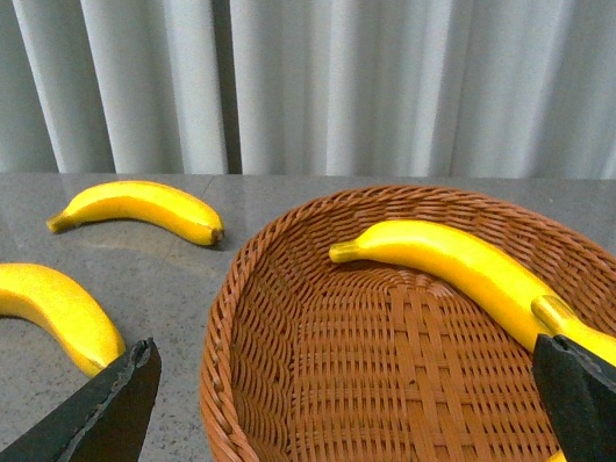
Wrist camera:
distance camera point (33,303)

The camera is separated from point (33,303) by 31.6cm.

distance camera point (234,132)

The camera is separated from point (234,132) by 61.4cm.

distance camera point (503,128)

The camera is separated from point (503,128) by 60.7cm.

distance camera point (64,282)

The camera is separated from point (64,282) by 33.1cm.

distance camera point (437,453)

The camera is separated from point (437,453) by 23.9cm.

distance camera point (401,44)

The camera is separated from point (401,44) by 56.4cm.

